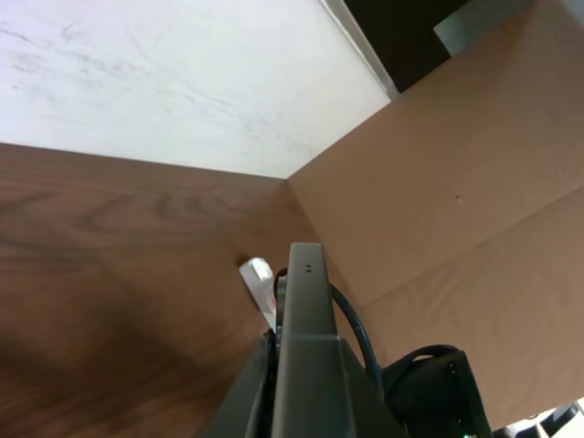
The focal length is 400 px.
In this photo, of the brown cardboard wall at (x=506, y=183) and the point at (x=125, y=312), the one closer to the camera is the point at (x=125, y=312).
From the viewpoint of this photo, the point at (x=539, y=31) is 816 millimetres away.
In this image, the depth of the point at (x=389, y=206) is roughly 997 millimetres.
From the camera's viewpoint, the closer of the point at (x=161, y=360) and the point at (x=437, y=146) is the point at (x=161, y=360).
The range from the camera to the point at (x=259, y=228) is 849 millimetres.
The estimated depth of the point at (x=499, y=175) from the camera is 871 millimetres.
